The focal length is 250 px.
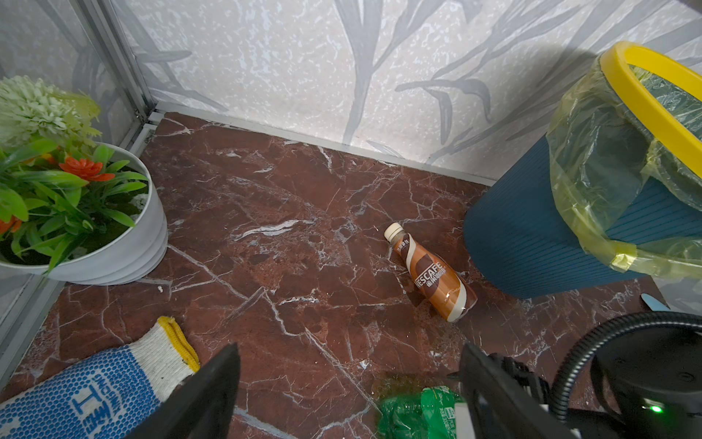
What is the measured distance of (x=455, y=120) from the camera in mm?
502

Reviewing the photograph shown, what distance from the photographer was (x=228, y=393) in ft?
0.284

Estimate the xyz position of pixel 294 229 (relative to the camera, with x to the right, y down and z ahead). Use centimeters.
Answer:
(-8.9, 1.7, 40.2)

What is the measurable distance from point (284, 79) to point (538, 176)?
0.427m

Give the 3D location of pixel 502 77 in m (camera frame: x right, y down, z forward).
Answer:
(0.267, -0.230, 0.428)

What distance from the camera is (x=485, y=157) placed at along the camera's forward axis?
57.8cm

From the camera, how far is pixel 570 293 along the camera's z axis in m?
0.499

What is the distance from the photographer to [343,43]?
1.271 ft

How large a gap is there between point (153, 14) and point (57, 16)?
4.03 inches

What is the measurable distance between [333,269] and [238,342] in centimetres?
15.6

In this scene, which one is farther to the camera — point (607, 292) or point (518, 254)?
point (607, 292)

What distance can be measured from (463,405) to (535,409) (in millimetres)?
173

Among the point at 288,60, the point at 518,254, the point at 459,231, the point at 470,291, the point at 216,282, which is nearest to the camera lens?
the point at 216,282

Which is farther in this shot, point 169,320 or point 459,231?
point 459,231

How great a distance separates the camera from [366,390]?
1.057ft

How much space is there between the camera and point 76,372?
0.251m

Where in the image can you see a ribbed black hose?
(645, 318)

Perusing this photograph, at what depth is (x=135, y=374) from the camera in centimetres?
26.3
